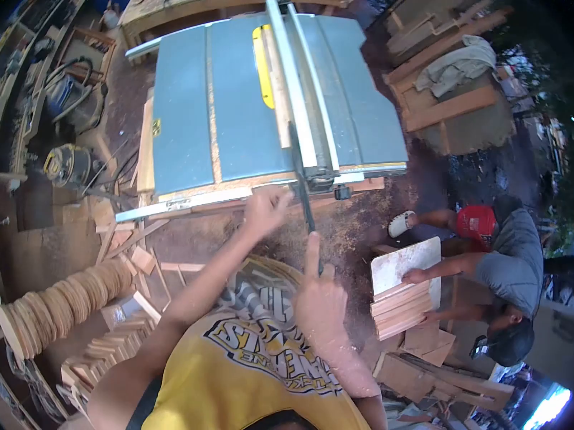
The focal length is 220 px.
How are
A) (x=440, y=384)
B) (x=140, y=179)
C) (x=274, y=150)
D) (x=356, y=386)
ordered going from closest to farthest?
1. (x=356, y=386)
2. (x=274, y=150)
3. (x=140, y=179)
4. (x=440, y=384)

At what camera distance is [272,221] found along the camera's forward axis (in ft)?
1.39

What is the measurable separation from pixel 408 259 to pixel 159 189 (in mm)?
1147

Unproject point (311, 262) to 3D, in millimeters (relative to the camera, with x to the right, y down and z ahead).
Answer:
(35, 68, 308)

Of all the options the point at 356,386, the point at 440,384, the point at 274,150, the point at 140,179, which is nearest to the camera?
the point at 356,386

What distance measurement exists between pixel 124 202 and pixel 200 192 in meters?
1.18

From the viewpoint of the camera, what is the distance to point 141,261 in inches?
48.06

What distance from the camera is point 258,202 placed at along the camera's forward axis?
0.42 meters

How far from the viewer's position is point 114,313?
1010 mm

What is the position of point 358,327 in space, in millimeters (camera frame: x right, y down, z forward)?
(570, 878, 1519)

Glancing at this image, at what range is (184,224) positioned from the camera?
129.8 cm

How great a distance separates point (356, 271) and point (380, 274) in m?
0.43

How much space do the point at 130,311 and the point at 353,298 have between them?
1.57m

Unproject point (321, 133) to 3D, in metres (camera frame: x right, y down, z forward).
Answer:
(0.085, -0.198, 0.509)

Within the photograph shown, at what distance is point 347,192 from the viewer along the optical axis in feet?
1.86

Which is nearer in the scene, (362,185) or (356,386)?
(356,386)

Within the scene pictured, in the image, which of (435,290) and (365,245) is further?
(365,245)

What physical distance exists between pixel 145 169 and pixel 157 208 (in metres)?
0.35

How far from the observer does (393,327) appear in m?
0.97

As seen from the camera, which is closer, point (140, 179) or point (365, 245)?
point (140, 179)

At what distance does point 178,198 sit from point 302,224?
0.97 m

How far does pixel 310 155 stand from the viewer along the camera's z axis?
0.43 m

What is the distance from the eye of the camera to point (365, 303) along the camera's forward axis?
1.47m
